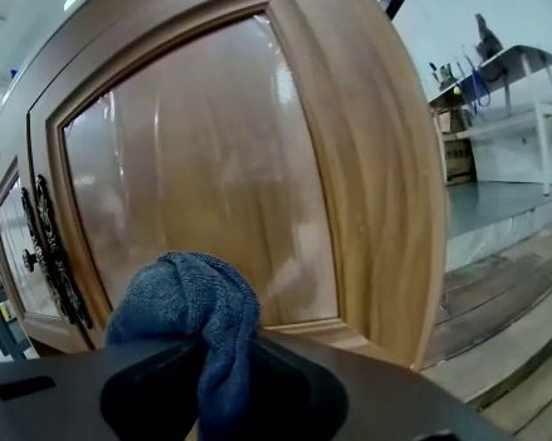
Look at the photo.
The camera depth at the surface at (76,278) is 0.096 meters.
The distance from the camera to the surface at (257,190) is 0.093 meters.
The surface at (351,266) lies at roughly 0.093 meters from the camera.
From the viewpoint of this photo, the surface at (164,117) is 0.088 meters away.
Measured from the camera, the surface at (130,152) is 0.091 meters away.
Measured from the camera, the surface at (77,261) is 0.096 meters away.
